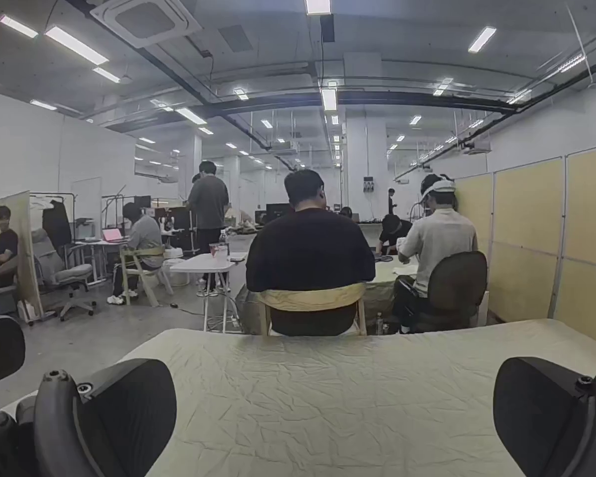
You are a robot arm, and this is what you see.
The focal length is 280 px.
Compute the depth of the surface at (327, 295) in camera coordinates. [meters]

1.271 meters

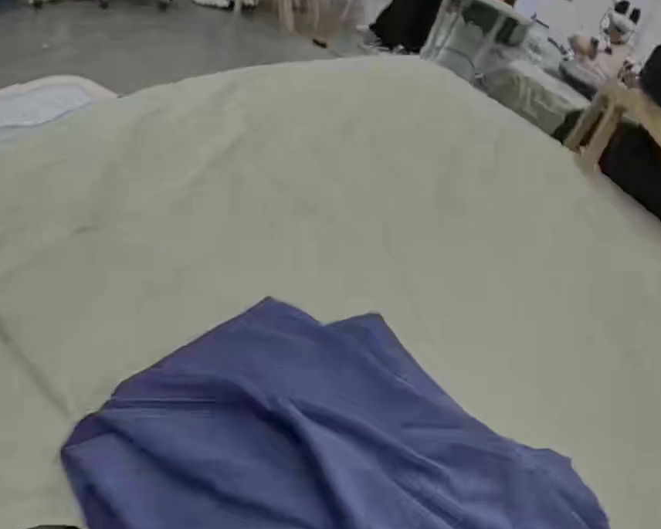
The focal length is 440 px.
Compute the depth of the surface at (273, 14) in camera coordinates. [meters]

2.899 meters

